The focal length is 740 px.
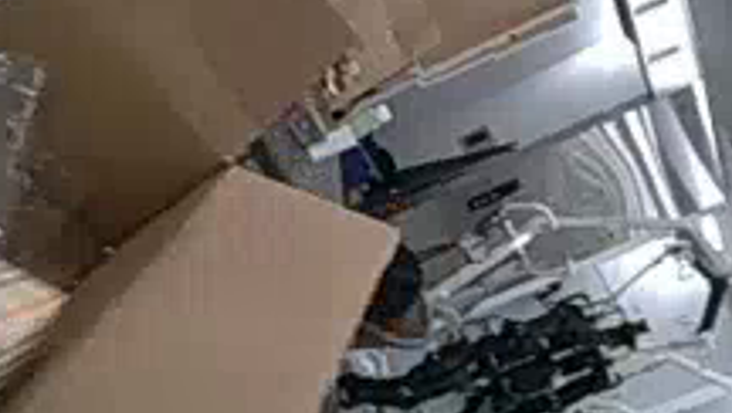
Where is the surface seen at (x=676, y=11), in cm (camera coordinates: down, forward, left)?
(-120.5, 450.7, -190.7)

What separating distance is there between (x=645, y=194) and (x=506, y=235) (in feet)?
9.934

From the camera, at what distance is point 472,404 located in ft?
10.420

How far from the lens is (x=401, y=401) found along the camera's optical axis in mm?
3103

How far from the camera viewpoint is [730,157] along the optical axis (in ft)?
16.892

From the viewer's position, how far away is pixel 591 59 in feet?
17.541

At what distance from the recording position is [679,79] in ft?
15.368

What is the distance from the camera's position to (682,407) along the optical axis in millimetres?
5424

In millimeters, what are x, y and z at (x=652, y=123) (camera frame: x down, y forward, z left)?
(-699, 6159, -2389)

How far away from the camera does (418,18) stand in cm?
201.1

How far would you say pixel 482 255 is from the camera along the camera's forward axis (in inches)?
151.29

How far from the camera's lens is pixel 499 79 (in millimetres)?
5515

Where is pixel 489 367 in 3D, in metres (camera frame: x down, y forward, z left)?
(0.674, 3.123, -0.516)
